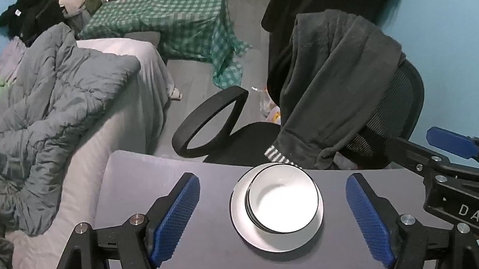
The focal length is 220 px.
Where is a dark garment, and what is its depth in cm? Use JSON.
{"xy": [344, 63], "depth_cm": 50.9}
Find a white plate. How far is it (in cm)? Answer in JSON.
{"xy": [264, 240], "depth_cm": 32.5}
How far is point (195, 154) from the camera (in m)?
0.603
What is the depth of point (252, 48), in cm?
167.1
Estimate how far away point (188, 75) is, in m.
1.413
